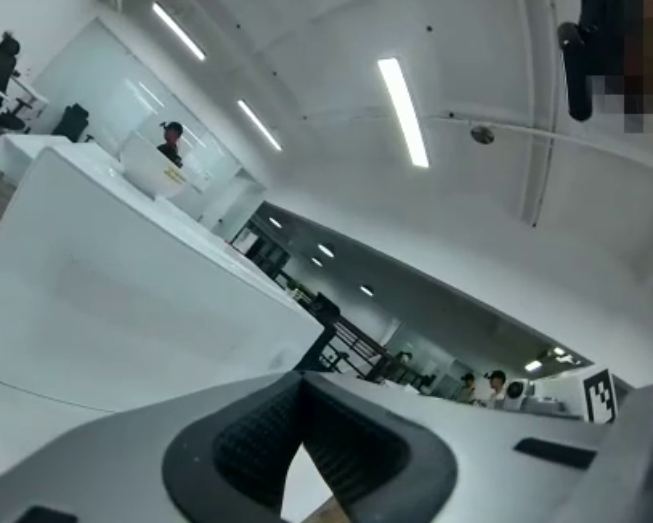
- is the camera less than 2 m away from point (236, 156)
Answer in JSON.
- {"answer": false}
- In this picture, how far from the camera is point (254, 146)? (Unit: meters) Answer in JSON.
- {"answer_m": 5.19}
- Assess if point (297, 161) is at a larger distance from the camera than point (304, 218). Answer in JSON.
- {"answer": true}
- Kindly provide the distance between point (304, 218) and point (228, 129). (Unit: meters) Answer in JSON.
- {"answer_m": 2.66}
